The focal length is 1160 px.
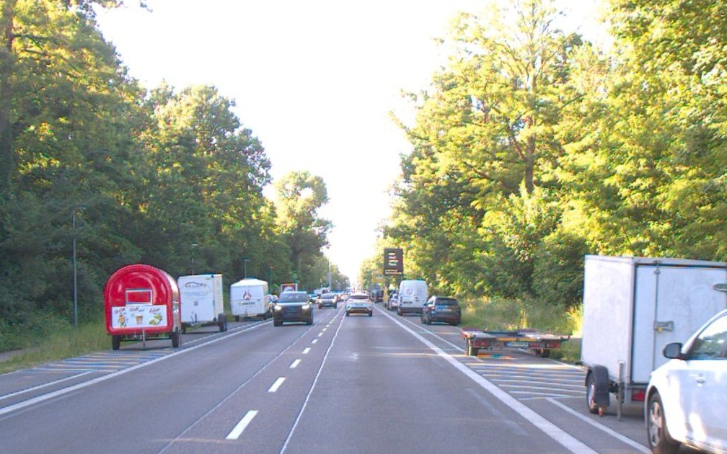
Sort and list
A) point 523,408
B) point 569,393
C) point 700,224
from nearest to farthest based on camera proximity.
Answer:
1. point 523,408
2. point 569,393
3. point 700,224

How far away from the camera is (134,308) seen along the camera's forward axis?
115ft

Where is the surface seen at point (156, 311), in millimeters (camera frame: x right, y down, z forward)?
(-6268, 2442, 35203)

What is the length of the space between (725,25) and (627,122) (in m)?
11.3

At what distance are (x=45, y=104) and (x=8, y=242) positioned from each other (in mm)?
7105

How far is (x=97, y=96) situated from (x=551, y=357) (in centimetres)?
2129

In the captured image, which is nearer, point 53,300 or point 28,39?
point 28,39

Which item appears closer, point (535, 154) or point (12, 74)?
point (12, 74)

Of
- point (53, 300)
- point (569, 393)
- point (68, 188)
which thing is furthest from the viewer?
point (53, 300)

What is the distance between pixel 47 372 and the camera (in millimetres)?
25516

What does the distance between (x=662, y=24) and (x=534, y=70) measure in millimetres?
46690

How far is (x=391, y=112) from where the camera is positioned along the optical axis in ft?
231

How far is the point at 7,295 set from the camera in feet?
137

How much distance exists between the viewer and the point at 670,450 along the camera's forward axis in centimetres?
1123

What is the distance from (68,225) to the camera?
51472mm

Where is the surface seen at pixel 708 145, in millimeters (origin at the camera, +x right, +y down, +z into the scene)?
(9155, -2049, 30862)

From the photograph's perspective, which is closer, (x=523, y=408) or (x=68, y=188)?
(x=523, y=408)

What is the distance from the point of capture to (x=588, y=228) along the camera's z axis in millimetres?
52704

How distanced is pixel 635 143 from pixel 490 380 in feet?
66.2

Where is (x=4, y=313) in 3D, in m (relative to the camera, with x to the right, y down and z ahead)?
(-12.70, 2.92, 41.34)

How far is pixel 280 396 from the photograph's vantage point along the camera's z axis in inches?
683

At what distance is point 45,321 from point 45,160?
33.1 ft

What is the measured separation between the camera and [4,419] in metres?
15.1
